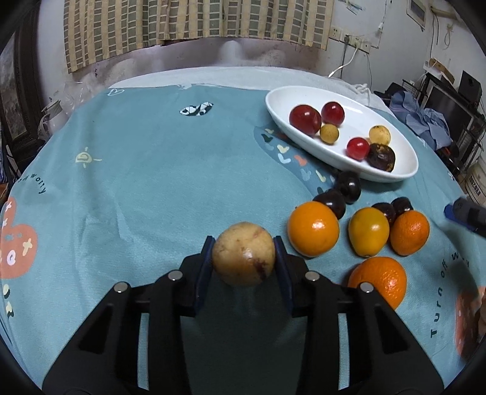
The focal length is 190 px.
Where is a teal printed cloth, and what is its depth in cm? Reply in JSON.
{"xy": [151, 182], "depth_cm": 16.7}
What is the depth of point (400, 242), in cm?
11.6
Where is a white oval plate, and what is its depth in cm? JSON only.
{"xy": [349, 100], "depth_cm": 30.7}
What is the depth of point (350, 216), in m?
0.157
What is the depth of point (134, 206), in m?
0.147
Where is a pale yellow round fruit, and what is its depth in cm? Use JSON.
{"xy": [243, 253], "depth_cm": 9.8}
